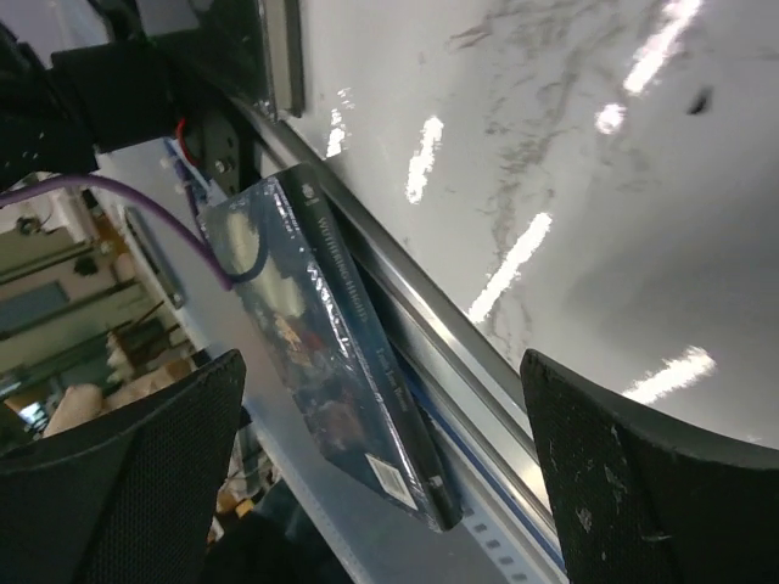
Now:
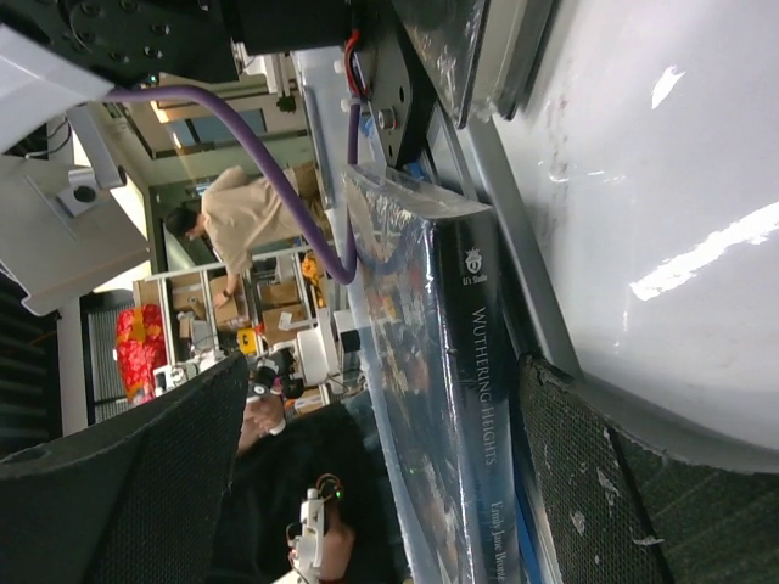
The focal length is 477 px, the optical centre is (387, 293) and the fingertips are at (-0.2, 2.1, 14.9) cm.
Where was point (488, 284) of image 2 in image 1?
[322, 204]
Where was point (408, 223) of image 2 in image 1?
[260, 189]
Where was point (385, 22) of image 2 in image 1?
[204, 105]
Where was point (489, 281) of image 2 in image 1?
[322, 202]
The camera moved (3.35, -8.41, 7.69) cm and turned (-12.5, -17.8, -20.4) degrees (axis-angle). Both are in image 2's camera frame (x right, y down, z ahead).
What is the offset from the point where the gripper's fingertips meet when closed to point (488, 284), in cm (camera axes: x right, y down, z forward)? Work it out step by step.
Same point in image 1: (322, 204)
Lens distortion: small
With the camera's turn undone = (322, 204) rotated by (12.5, 17.8, 20.4) degrees = (528, 97)
Parallax in y = 97 - 284 = -187 px
Pixels from centre = 97 - 293 = -196 px
Depth = (focal length × move down - pixels from centre × move ahead) / parallax = (477 × (-8.41) - (-196) × 7.69) / (-187) = (-4011.57 - (-1507.24)) / (-187) = -2504.33 / (-187) = 13.4 cm
Right of the camera = (x - centre x) × depth / focal length = (488 - 387) × 13.4 / 477 = 2.8 cm
Down from the camera = (y - centre y) × depth / focal length = (284 - 293) × 13.4 / 477 = -0.3 cm
Offset = (right, down, depth) - fingertips = (2.8, -0.3, 13.4) - (-0.2, 2.1, 14.9) = (3.0, -2.4, -1.5) cm
Would closing now pinch that exact spot? no
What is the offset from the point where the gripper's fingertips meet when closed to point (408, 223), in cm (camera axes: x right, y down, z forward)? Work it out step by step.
Same point in image 1: (260, 189)
Lens distortion: small
With the camera's turn undone = (260, 189) rotated by (12.5, 17.8, 20.4) degrees = (470, 63)
Parallax in y = 63 - 223 = -160 px
Pixels from centre = 63 - 293 = -230 px
Depth = (focal length × move down - pixels from centre × move ahead) / parallax = (477 × (-8.41) - (-230) × 7.69) / (-160) = (-4011.57 - (-1768.7)) / (-160) = -2242.87 / (-160) = 14.0 cm
Right of the camera = (x - centre x) × depth / focal length = (408 - 387) × 14.0 / 477 = 0.6 cm
Down from the camera = (y - centre y) × depth / focal length = (223 - 293) × 14.0 / 477 = -2.1 cm
Offset = (right, down, depth) - fingertips = (0.6, -2.1, 14.0) - (-0.2, 2.1, 14.9) = (0.8, -4.2, -0.9) cm
Would closing now pinch that exact spot? no
